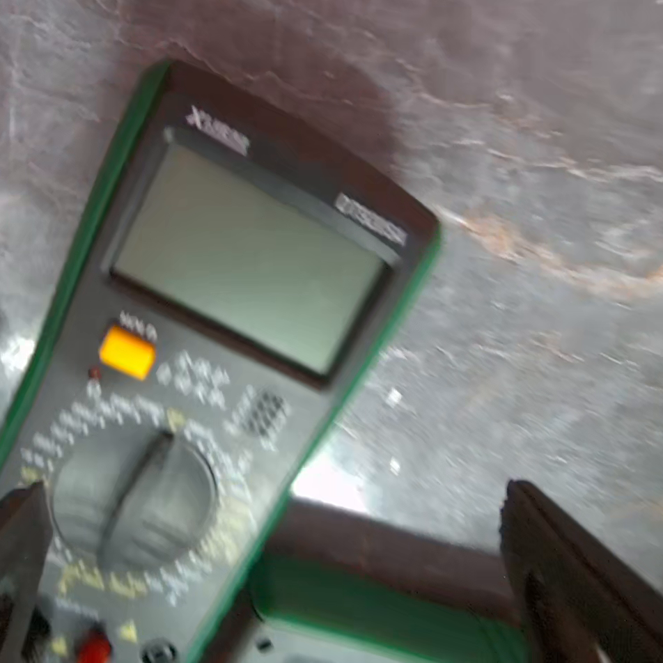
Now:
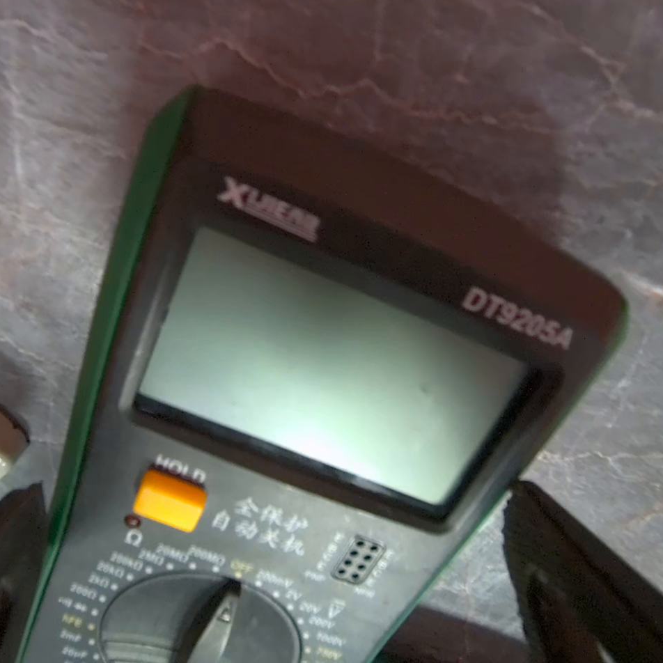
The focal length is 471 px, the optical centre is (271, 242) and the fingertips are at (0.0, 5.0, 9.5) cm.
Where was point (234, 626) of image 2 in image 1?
[164, 476]
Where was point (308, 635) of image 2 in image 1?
[222, 487]
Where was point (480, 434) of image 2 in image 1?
[351, 313]
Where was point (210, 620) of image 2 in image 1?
[144, 471]
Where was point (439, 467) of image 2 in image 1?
[323, 339]
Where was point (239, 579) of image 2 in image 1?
[172, 432]
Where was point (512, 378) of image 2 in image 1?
[370, 269]
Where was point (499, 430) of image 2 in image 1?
[364, 311]
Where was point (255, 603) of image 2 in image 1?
[183, 456]
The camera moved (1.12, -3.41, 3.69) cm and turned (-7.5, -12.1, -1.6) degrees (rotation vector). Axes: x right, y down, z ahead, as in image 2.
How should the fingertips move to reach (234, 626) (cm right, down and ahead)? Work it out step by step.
In image 1: (164, 476)
Lens distortion: small
Without the rotation = (164, 476) rotated by (7.5, 12.1, 1.6) degrees = (263, 397)
Parallax in y = 397 - 626 = -229 px
Pixels from centre = 397 - 242 = 155 px
Depth = (focal length × move down - pixels from centre × move ahead) / parallax = (471 × (-3.41) - 155 × 3.69) / (-229) = (-1606.11 - 571.95) / (-229) = -2178.06 / (-229) = 9.5 cm
Right of the camera ≈ -0.7 cm
Down from the camera ≈ 7.3 cm
Offset = (right, down, depth) - fingertips = (-0.7, 7.3, 9.5) - (0.0, 5.0, 9.5) = (-0.7, 2.3, 0.0) cm
Would the fingertips close on that exact spot? no
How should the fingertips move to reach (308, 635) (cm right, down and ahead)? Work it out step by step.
In image 1: (222, 487)
Lens distortion: small
Without the rotation = (222, 487) rotated by (7.5, 12.1, 1.6) degrees = (316, 413)
Parallax in y = 413 - 635 = -222 px
Pixels from centre = 413 - 242 = 171 px
Depth = (focal length × move down - pixels from centre × move ahead) / parallax = (471 × (-3.41) - 171 × 3.69) / (-222) = (-1606.11 - 630.99) / (-222) = -2237.1 / (-222) = 10.1 cm
Right of the camera ≈ 0.8 cm
Down from the camera ≈ 7.9 cm
Offset = (right, down, depth) - fingertips = (0.8, 7.9, 10.1) - (0.0, 5.0, 9.5) = (0.8, 2.9, 0.6) cm
Would the fingertips close on that exact spot? no
